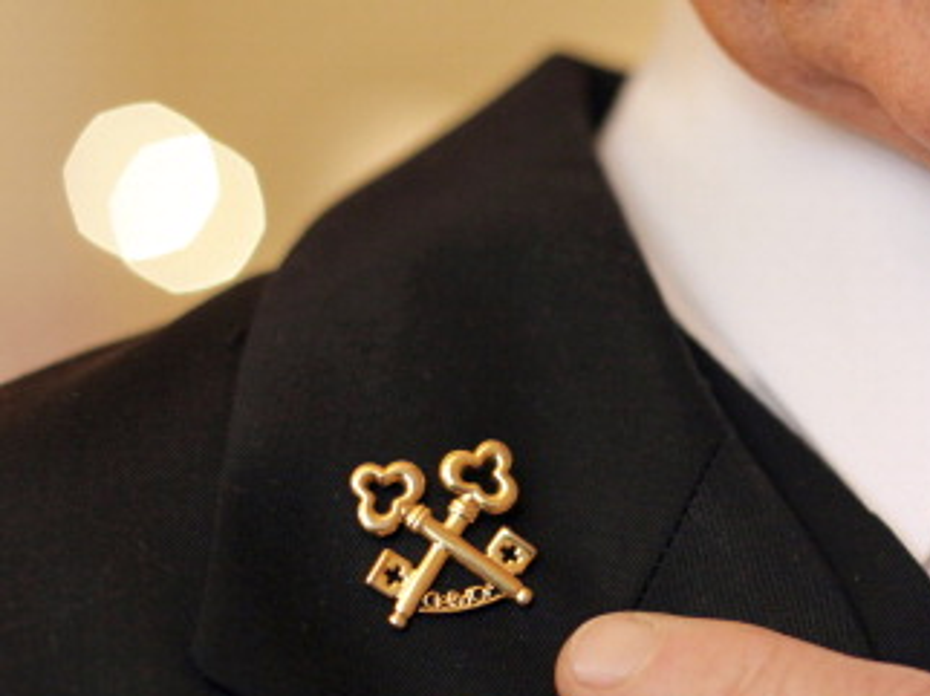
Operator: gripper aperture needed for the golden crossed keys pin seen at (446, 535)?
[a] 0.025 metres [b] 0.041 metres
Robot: a
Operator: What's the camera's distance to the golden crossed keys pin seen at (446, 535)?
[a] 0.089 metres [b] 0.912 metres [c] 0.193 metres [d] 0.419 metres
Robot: d
